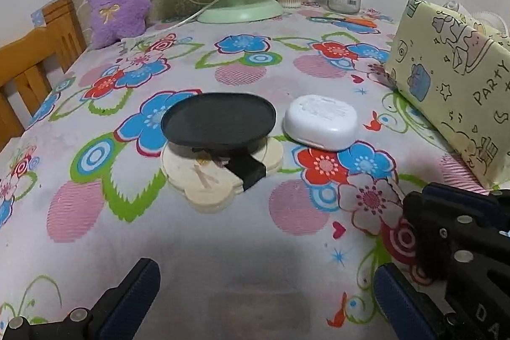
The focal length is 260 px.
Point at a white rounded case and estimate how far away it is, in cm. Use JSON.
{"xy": [321, 121], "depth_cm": 16.0}
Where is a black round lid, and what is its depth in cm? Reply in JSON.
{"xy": [219, 120], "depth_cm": 15.4}
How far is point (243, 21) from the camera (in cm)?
38.1
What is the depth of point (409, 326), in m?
0.069
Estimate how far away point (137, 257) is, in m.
0.125
